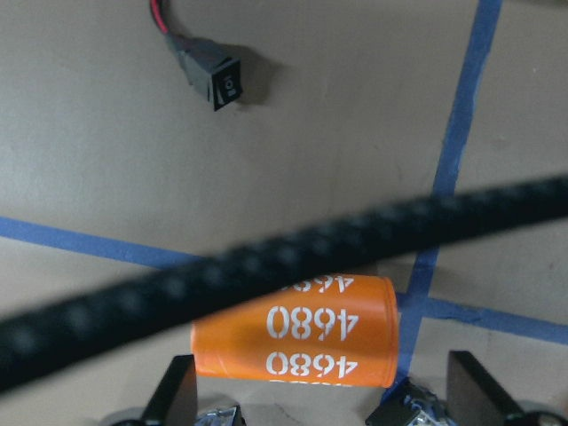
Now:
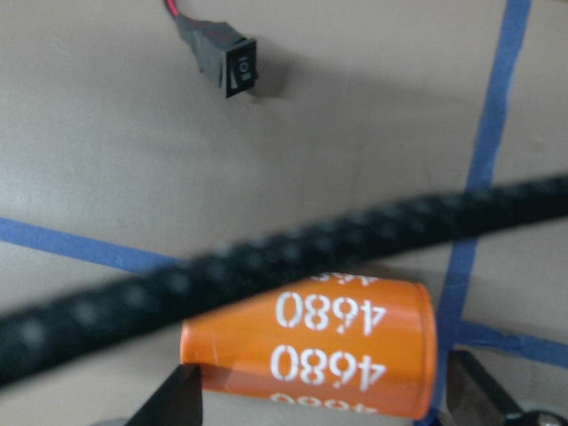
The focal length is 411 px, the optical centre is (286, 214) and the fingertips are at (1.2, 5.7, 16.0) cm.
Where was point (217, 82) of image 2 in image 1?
[206, 96]
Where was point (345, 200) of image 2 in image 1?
[327, 198]
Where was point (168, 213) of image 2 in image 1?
[168, 213]
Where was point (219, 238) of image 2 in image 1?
[216, 234]
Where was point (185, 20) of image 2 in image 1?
[174, 40]
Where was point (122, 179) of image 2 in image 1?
[123, 183]
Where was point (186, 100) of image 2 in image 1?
[179, 111]
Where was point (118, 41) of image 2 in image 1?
[111, 56]
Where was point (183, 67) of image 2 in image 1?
[174, 80]
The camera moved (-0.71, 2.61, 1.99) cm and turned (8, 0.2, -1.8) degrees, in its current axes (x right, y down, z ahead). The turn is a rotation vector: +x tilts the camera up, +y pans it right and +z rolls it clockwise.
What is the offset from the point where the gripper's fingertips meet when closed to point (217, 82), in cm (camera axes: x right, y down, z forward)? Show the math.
Same point in image 1: (206, 96)
Lens distortion: small
Without the rotation = (206, 96) rotated by (-8, -0.2, 1.8) degrees = (210, 154)
Parallax in y = 154 - 82 = 72 px
Pixels from centre = 154 - 214 = -60 px
Depth = (focal length * move down - pixels from centre * move ahead) / parallax = (411 * 2.61 - (-60) * 1.99) / 72 = (1072.71 - (-119.4)) / 72 = 1192.11 / 72 = 16.6 cm
Right of the camera = (x - centre x) * depth / focal length = (217 - 286) * 16.6 / 411 = -2.8 cm
Down from the camera = (y - centre y) * depth / focal length = (82 - 214) * 16.6 / 411 = -5.3 cm
Offset = (right, down, depth) - fingertips = (-2.8, -5.3, 16.6) - (1.2, 5.7, 16.0) = (-4.0, -11.0, 0.6) cm
Between the fingers? no
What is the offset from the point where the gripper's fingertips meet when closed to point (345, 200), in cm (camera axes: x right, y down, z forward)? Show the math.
Same point in image 1: (327, 198)
Lens distortion: small
Without the rotation = (327, 198) rotated by (-8, -0.2, 1.8) degrees = (325, 257)
Parallax in y = 257 - 200 = 57 px
Pixels from centre = 257 - 214 = 43 px
Depth = (focal length * move down - pixels from centre * move ahead) / parallax = (411 * 2.61 - 43 * 1.99) / 57 = (1072.71 - 85.57) / 57 = 987.14 / 57 = 17.3 cm
Right of the camera = (x - centre x) * depth / focal length = (345 - 286) * 17.3 / 411 = 2.5 cm
Down from the camera = (y - centre y) * depth / focal length = (200 - 214) * 17.3 / 411 = -0.6 cm
Offset = (right, down, depth) - fingertips = (2.5, -0.6, 17.3) - (1.2, 5.7, 16.0) = (1.3, -6.3, 1.3) cm
Between the fingers? no
